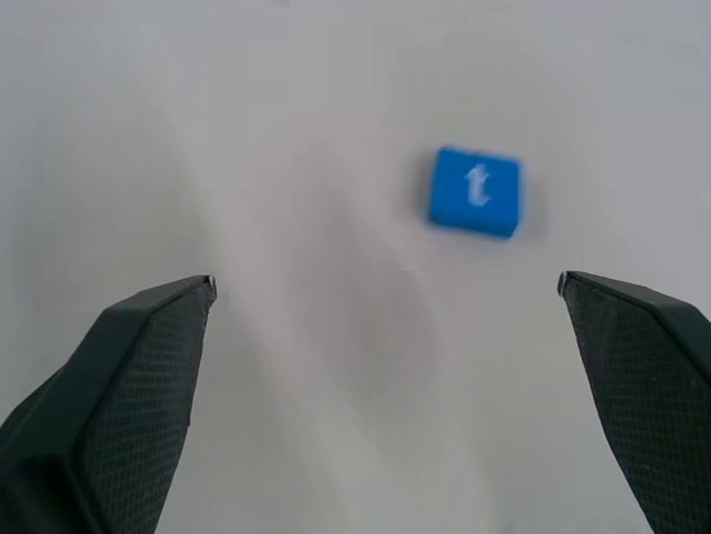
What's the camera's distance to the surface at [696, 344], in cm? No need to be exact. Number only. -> 7
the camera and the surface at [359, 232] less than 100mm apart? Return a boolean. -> False
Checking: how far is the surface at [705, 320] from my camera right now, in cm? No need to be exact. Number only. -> 7
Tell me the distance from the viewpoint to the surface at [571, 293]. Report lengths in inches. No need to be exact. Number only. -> 4
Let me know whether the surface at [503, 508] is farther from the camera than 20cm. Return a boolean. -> False
